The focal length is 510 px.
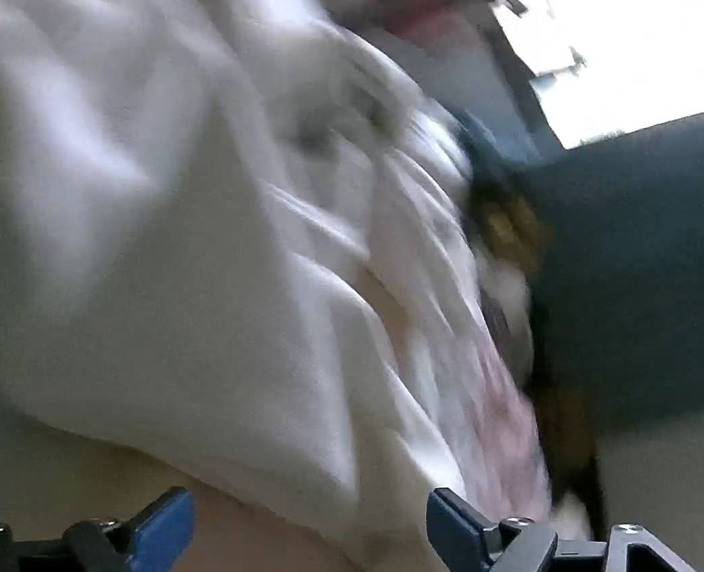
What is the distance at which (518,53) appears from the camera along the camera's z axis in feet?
5.404

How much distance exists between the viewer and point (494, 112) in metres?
1.639

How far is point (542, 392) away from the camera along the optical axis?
2.020m

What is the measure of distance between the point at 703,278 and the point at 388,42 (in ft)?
4.787

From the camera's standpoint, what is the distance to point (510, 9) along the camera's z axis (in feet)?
3.683

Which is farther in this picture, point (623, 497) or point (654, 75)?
point (623, 497)

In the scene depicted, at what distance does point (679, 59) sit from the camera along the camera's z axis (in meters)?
1.484

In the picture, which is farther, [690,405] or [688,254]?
[690,405]

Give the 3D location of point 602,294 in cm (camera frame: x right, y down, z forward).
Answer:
(96.5, -0.2, 177.7)

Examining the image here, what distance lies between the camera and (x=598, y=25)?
1.528 metres

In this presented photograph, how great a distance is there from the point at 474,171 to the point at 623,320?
94.7cm

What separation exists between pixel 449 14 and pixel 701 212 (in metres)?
1.147

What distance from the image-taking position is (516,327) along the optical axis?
53.94 inches

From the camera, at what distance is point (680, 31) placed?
143.6 cm

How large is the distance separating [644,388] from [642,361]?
154mm

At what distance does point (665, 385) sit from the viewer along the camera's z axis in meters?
1.903

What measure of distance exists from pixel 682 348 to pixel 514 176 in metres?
1.089

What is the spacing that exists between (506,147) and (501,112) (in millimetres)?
127

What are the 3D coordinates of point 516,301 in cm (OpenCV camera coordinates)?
(45.4, 3.2, 133.8)

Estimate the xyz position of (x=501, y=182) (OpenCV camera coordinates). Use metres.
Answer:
(0.442, -0.318, 1.438)
